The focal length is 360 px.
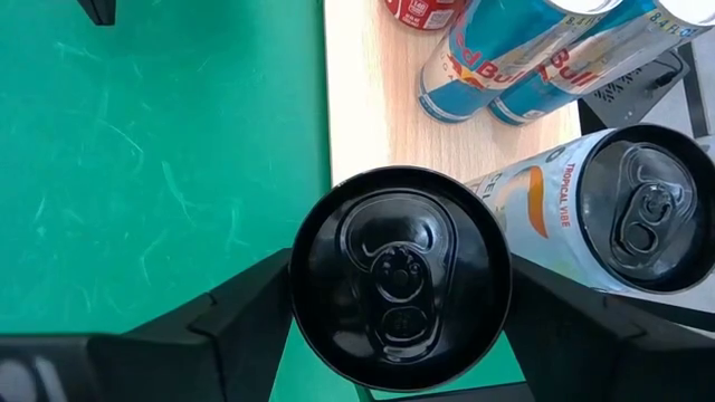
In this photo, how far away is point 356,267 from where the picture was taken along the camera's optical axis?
0.307 ft

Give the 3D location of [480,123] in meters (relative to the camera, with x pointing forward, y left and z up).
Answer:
(0.283, -0.093, 0.062)

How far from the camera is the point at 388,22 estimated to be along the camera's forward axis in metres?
0.280

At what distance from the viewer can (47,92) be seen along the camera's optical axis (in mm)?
278

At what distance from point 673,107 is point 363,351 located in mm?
1872

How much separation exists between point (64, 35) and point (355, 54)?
0.764ft

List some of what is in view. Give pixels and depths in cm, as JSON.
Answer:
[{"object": "black-topped can", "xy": [399, 274], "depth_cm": 9.1}]

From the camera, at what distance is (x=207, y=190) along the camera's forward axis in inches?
11.40

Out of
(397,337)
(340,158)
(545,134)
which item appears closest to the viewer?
(397,337)

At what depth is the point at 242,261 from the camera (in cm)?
28.7

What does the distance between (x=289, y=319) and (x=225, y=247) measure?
0.681 feet

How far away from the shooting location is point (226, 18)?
1.013 ft

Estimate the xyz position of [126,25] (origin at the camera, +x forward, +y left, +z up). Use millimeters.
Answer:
(294, 193, 146)

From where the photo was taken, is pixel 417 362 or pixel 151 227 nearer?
pixel 417 362

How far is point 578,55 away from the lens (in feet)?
0.642

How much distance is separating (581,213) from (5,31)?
0.404m

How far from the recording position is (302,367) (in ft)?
0.935

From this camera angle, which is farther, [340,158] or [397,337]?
[340,158]
